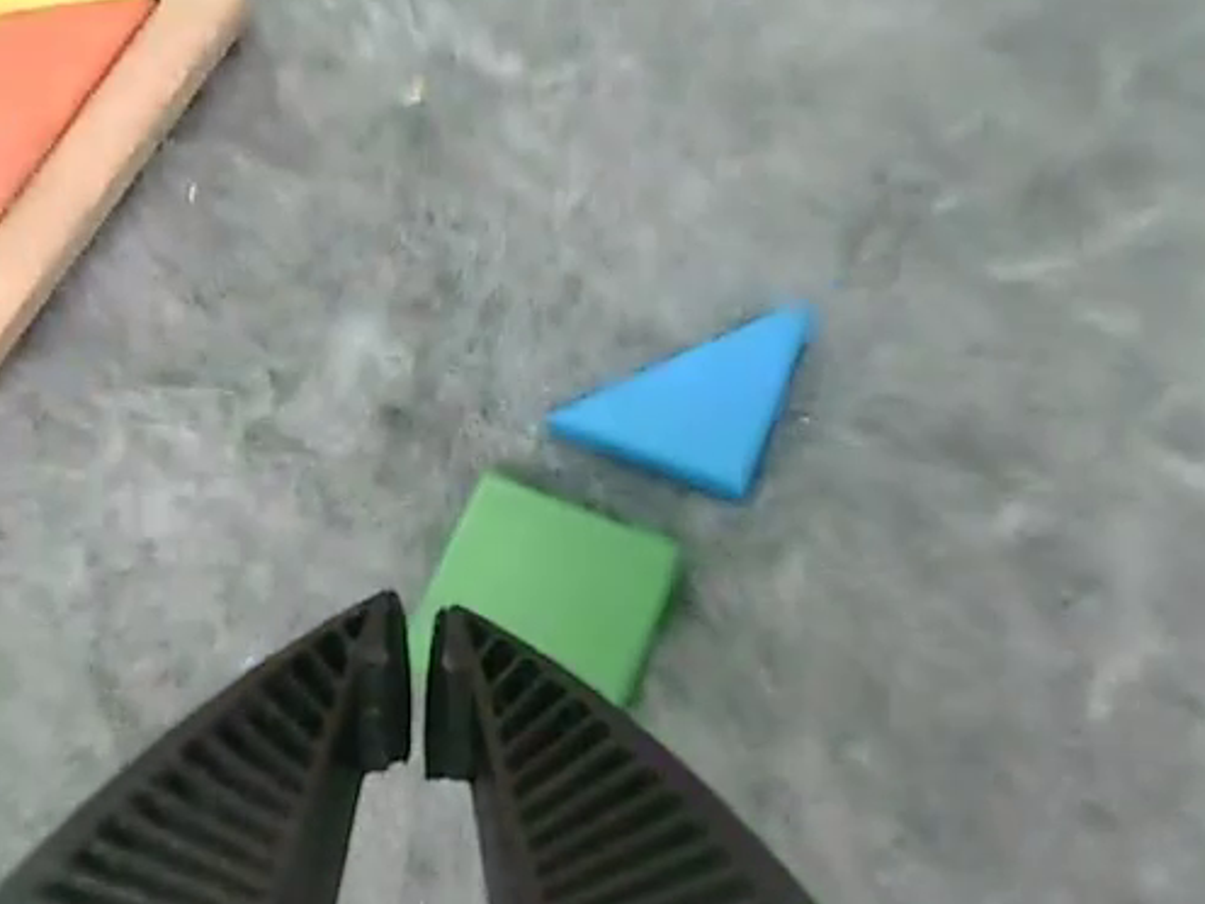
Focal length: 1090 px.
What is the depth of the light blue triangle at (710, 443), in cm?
17.8
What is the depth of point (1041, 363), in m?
0.194
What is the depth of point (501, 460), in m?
0.187
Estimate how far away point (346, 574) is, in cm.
18.5
